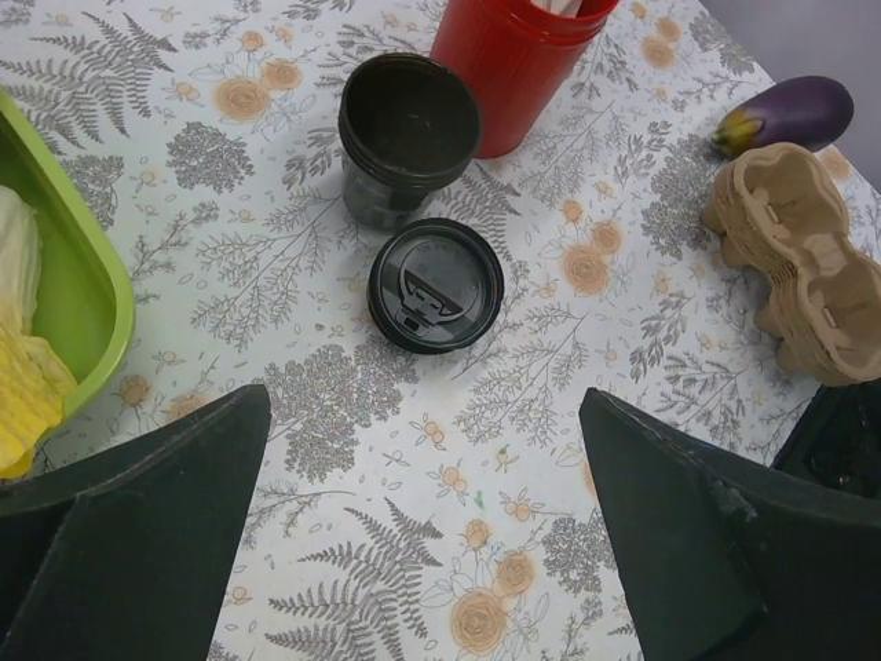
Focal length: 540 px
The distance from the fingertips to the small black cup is 272 millimeters.
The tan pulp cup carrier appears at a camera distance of 453 millimeters.
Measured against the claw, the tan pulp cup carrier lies right.
